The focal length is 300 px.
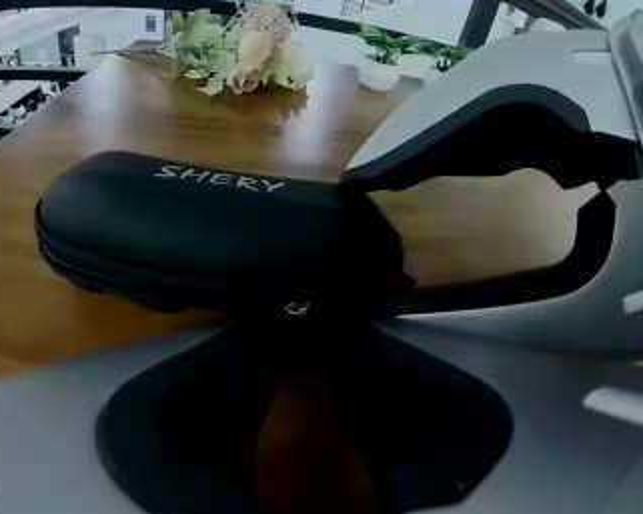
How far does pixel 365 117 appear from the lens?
12.31 inches

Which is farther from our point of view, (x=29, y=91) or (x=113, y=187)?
(x=29, y=91)

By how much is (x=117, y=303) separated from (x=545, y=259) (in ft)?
0.928

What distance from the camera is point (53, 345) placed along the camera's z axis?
4.14 inches

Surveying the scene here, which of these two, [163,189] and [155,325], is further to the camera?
[155,325]

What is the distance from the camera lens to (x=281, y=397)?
0.123m

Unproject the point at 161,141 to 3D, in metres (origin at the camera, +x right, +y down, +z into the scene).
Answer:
(-0.126, -0.086, 0.205)

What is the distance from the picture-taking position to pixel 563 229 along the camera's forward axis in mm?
253

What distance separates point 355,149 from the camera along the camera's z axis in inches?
10.25

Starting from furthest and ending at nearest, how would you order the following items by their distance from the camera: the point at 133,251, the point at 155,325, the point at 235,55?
the point at 235,55 → the point at 155,325 → the point at 133,251

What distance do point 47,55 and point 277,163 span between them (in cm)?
493.2

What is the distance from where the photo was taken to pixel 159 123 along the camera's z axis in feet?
0.719

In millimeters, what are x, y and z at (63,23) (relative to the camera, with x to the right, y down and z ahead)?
(-3635, -2994, 2459)

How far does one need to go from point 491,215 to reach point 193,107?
28.8cm

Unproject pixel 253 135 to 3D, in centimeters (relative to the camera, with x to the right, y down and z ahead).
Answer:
(-5.8, -10.3, 23.8)

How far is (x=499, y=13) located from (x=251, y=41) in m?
0.661

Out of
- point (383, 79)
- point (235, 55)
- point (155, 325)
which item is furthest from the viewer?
point (383, 79)

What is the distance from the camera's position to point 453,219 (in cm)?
22.5

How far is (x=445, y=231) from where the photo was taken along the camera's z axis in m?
0.213

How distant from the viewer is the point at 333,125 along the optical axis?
0.282 meters

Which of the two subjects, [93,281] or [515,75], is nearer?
[515,75]

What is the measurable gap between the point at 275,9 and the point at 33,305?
1.115ft

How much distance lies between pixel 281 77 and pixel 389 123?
9.63 inches
